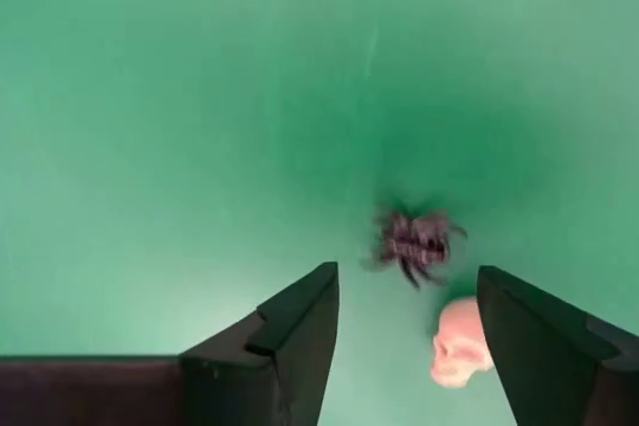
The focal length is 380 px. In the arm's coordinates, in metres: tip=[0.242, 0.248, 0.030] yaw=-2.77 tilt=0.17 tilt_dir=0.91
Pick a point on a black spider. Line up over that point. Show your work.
Black spider: pixel (413, 240)
Going straight down, the gripper lands at: (416, 250)
Gap right in the image ≈ -0.001 m
Gap up in the image ≈ 0.003 m
Image right, in the arm's axes = (cos(yaw), sin(yaw)) = (cos(-2.77), sin(-2.77)) = (-0.932, -0.363)
Image up, in the arm's axes = (-sin(yaw), cos(yaw)) = (0.363, -0.932)
Move = gap right · image right + gap up · image up = -0.001 · (-0.932, -0.363) + 0.003 · (0.363, -0.932) = (0.002, -0.002) m
Target = tip + move = (0.242, 0.248) + (0.002, -0.002) = (0.244, 0.246) m
Distance to move = √(0.002² + (-0.002)²) = 0.003 m
Lined up already (within 0.02 m)? 0.003 < 0.02, so yes
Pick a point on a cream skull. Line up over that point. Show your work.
Cream skull: pixel (458, 341)
Going straight down, the gripper lands at: (416, 250)
Gap right in the image ≈ 0.015 m
Gap up in the image ≈ -0.025 m
Image right, in the arm's axes = (cos(yaw), sin(yaw)) = (cos(-2.77), sin(-2.77)) = (-0.932, -0.363)
Image up, in the arm's axes = (-sin(yaw), cos(yaw)) = (0.363, -0.932)
Move = gap right · image right + gap up · image up = 0.015 · (-0.932, -0.363) + (-0.025) · (0.363, -0.932) = (-0.023, 0.018) m
Target = tip + move = (0.242, 0.248) + (-0.023, 0.018) = (0.219, 0.266) m
Distance to move = √((-0.023)² + 0.018²) = 0.029 m
Lined up already (within 0.02 m)? 0.029 ≥ 0.02, so no
